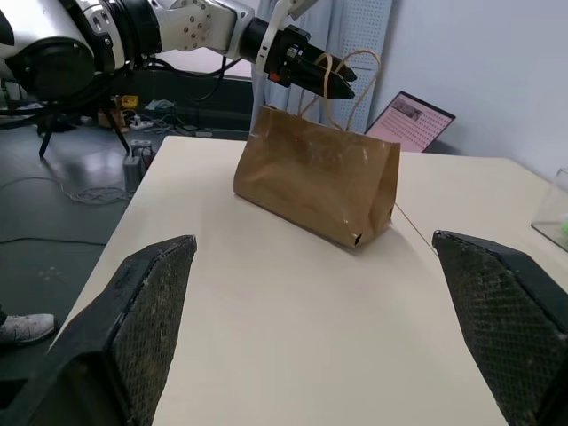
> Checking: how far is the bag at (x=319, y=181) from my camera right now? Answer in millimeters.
426 millimeters
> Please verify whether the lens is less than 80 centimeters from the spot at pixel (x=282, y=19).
Yep
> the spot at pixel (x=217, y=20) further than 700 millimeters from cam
Nope
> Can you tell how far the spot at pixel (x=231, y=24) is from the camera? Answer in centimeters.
39.1 centimeters
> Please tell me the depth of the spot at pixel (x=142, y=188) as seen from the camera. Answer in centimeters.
48.2 centimeters
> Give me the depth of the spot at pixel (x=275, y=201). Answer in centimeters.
45.4 centimeters
